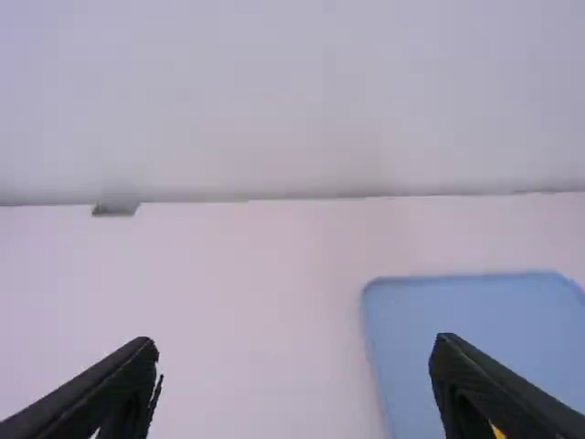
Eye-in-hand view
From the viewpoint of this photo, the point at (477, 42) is 43 centimetres away.
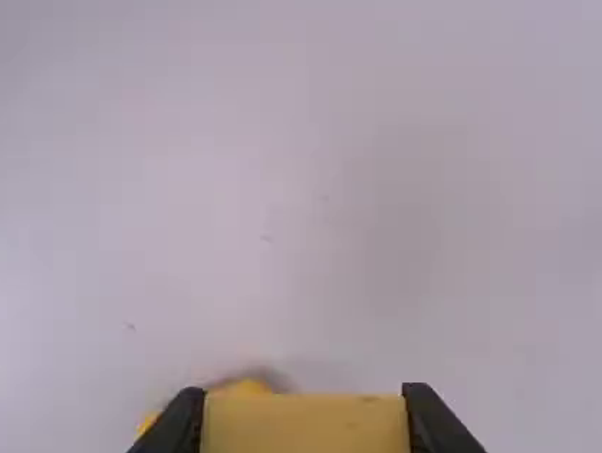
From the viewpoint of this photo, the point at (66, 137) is 23 centimetres away.
